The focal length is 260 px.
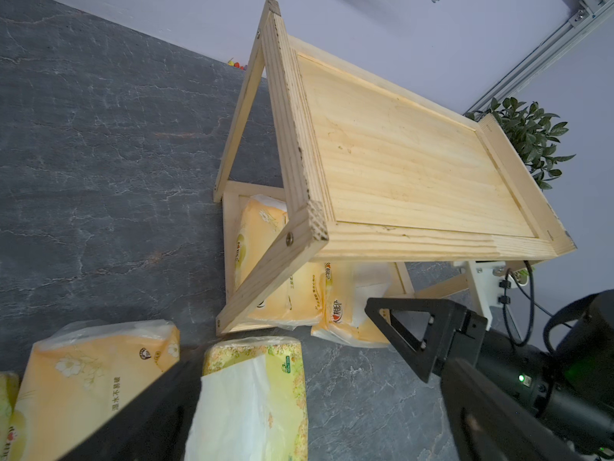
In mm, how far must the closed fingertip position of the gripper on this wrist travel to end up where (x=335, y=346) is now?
268

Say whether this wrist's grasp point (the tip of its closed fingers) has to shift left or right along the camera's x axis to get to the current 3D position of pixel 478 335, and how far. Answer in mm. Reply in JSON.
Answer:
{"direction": "right", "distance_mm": 136}

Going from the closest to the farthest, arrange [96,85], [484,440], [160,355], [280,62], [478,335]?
[484,440] → [280,62] → [478,335] → [160,355] → [96,85]

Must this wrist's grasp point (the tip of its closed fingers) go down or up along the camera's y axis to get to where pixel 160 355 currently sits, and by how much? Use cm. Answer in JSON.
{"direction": "down", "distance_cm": 5.1}

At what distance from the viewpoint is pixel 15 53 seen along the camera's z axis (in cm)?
32.0

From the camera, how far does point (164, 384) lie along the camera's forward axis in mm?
83

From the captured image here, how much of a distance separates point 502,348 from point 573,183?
1.900ft

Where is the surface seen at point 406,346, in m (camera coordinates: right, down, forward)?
(0.088, 0.095, 0.225)

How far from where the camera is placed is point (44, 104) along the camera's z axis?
310mm

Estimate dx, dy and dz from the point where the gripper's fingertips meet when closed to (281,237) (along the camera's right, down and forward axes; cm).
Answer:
(-1.9, -4.5, 6.0)

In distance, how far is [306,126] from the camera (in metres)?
0.169

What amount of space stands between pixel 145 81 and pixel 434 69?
1.990 ft

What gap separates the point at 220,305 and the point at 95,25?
42.9cm

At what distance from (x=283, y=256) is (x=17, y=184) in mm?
304

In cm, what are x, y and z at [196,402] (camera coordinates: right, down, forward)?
(-3.8, 5.5, 9.1)

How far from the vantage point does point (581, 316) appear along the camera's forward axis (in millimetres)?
165

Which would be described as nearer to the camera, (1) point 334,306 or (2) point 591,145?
(1) point 334,306

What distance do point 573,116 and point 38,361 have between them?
3.045 ft

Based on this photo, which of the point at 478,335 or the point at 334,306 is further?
the point at 334,306

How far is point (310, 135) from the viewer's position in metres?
0.168

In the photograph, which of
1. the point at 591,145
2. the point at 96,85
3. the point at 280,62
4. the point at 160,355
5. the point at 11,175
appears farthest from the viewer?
the point at 591,145

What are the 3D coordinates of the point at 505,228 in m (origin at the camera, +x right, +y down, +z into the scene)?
(0.195, -0.002, 0.245)

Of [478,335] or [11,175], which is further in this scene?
[11,175]

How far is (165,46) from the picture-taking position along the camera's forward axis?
0.430 m

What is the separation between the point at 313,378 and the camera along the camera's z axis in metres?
0.315

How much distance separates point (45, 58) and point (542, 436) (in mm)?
531

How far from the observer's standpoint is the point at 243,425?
0.746 ft
